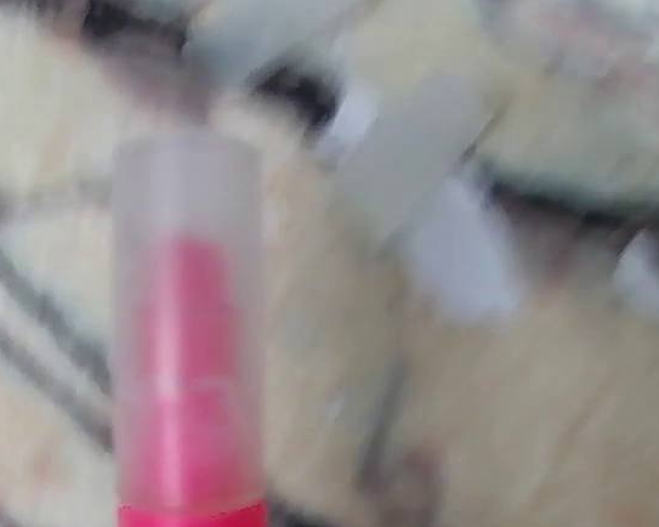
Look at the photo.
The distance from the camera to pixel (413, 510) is 13.7 centimeters.
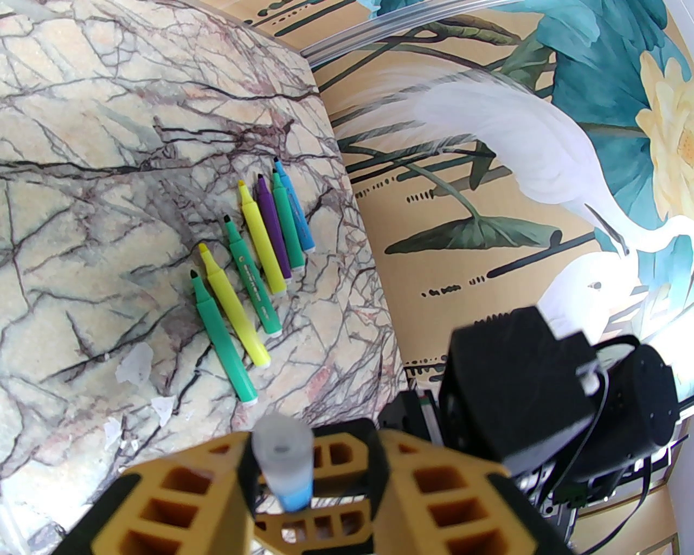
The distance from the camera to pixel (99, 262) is 20.6 centimeters.
